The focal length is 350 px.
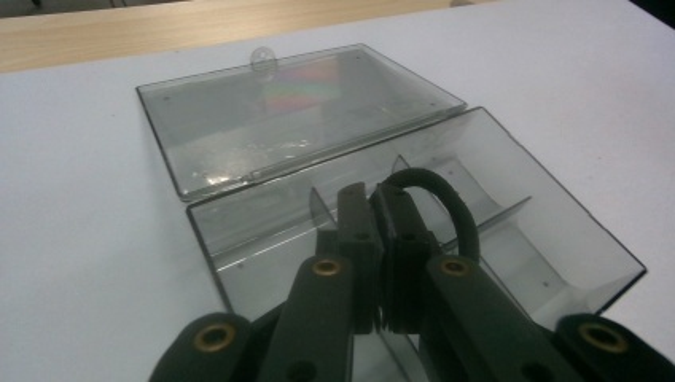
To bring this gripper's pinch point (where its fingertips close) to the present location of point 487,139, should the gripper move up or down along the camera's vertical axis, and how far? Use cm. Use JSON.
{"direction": "up", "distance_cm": 4.1}

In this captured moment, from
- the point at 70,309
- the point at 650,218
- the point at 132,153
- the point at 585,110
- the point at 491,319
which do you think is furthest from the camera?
the point at 585,110

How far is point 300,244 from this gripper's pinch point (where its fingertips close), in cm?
8.1

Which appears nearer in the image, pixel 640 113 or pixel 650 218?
pixel 650 218

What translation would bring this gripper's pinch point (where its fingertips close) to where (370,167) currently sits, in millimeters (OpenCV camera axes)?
(10, -21, 91)

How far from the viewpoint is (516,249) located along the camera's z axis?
214mm

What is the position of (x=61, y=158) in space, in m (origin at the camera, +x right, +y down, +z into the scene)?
(-0.155, -0.018, 0.192)

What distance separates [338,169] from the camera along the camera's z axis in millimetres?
187

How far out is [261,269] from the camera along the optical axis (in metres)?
0.175

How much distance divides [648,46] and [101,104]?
569 millimetres

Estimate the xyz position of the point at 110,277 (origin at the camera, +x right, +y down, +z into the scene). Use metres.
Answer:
(-0.108, 0.041, 0.162)

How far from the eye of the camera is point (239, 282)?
17.0 cm

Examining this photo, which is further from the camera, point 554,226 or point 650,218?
point 650,218

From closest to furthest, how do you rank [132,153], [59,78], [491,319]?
[491,319]
[132,153]
[59,78]

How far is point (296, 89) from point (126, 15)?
178 millimetres

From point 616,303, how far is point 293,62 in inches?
10.71

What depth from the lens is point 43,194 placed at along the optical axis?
178mm

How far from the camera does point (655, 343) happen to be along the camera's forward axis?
0.648 ft

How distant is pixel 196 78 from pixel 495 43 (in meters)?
0.289

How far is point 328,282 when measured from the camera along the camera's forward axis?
2.67 inches

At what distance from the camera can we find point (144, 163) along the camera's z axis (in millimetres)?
199

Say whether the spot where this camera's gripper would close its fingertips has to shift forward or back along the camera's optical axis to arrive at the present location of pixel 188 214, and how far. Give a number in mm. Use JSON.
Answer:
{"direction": "forward", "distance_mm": 27}

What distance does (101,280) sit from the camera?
0.161 meters

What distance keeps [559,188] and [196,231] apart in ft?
0.617

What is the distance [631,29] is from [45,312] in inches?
24.58

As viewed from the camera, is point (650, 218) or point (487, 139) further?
point (650, 218)

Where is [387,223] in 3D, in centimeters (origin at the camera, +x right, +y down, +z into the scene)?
(1.3, 0.8, 8.8)
